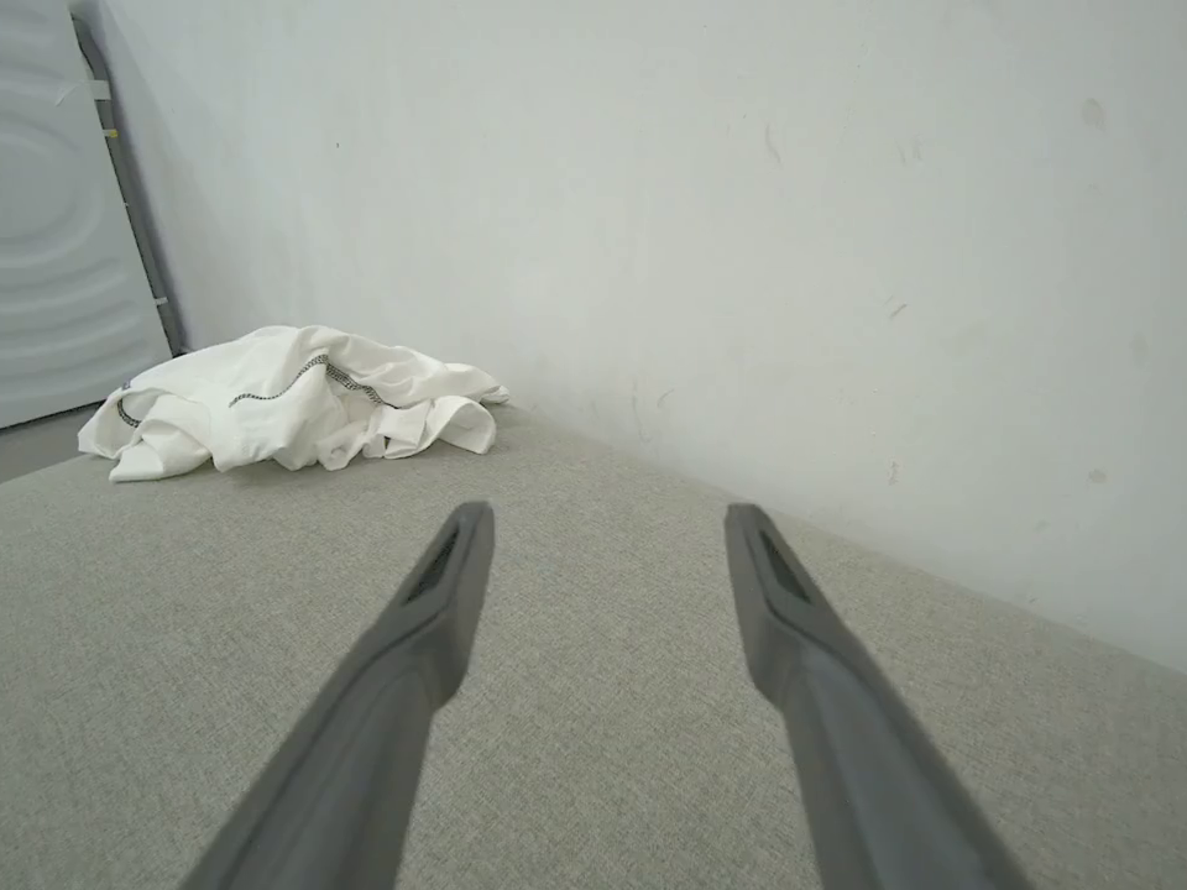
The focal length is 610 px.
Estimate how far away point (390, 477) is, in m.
0.416
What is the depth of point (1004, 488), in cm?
42.6
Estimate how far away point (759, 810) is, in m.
0.214
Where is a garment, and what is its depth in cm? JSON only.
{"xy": [288, 399], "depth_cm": 40.4}
